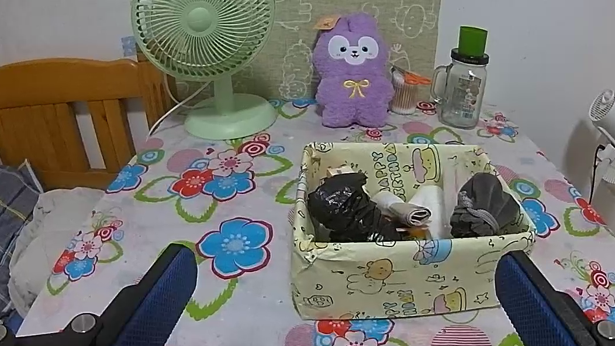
**If the grey drawstring pouch slides right in the image, does the sideways gap between it and the green desk fan get smaller?**
No.

**If you moved straight from the lens to each object at the same pace, which trip, to the grey drawstring pouch or the green desk fan, would be quicker?**
The grey drawstring pouch.

**Of the green desk fan and the grey drawstring pouch, how many sit further right in the photo than the grey drawstring pouch: none or one?**
None.

**Sweeping across the picture rightward, which of the green lid or the purple plush toy gets touched last?**
The green lid.

**Does the green lid fall inside the right half of the frame?**
Yes.

